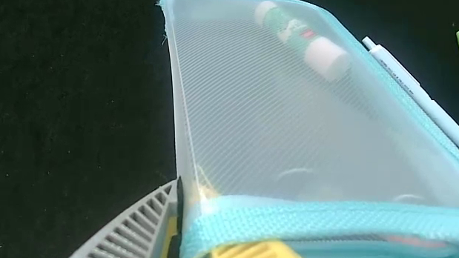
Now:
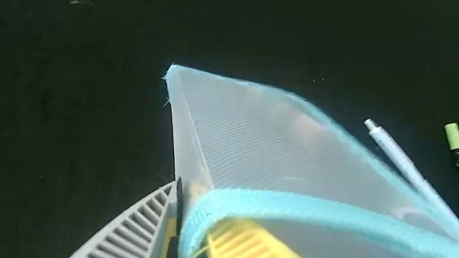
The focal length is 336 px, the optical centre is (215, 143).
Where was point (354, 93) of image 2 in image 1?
[344, 8]
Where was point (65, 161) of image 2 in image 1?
[25, 130]
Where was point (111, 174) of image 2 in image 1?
[79, 138]
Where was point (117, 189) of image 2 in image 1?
[88, 153]
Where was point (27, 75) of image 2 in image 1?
out of view
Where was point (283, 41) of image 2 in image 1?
out of view
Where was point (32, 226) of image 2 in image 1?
[3, 205]
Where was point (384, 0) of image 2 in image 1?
out of view
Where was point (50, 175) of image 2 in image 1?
[11, 148]
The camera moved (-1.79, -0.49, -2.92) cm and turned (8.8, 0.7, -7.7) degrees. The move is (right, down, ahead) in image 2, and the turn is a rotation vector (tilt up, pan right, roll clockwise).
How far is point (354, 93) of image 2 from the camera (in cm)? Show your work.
Match in image 1: (344, 8)
Lens distortion: small
Without the rotation = (344, 8) rotated by (-8.8, -0.7, 7.7) degrees = (347, 82)
Disparity in y = 82 - 93 = -11 px
Pixels from centre = 82 - 143 = -61 px
Depth = (focal length * move down - pixels from centre * move ahead) / disparity = (336 * (-0.49) - (-61) * (-2.92)) / (-11) = (-164.64 - 178.12) / (-11) = -342.76 / (-11) = 31.2 cm
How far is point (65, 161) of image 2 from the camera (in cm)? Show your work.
Match in image 1: (25, 130)
Lens distortion: small
Without the rotation = (25, 130) rotated by (-8.8, -0.7, 7.7) degrees = (20, 156)
Disparity in x = 20 - 65 = -45 px
Pixels from centre = 20 - 215 = -195 px
Depth = (focal length * move right - pixels from centre * move ahead) / disparity = (336 * (-1.79) - (-195) * (-2.92)) / (-45) = (-601.44 - 569.4) / (-45) = -1170.84 / (-45) = 26.0 cm
